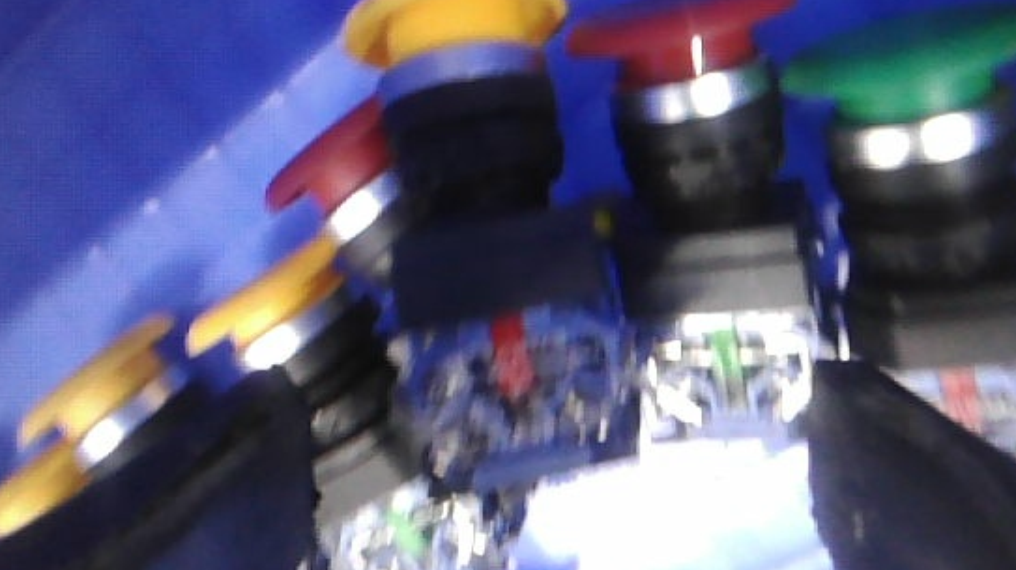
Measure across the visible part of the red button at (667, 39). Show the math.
Real size: about 3.0 cm
Edges: (594, 57), (784, 12)
Size in pixels = sqrt((784 - 594)^2 + (57 - 12)^2) = 195 px
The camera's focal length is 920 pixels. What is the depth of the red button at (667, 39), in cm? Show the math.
Depth = focal length * real size / size in pixels = 920 * 3.0 / 195 = 14.2 cm
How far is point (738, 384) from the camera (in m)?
0.150
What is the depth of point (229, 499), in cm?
9.3
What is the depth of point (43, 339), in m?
0.235
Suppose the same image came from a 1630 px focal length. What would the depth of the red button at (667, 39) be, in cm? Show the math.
Depth = focal length * real size / size in pixels = 1630 * 3.0 / 195 = 25.1 cm
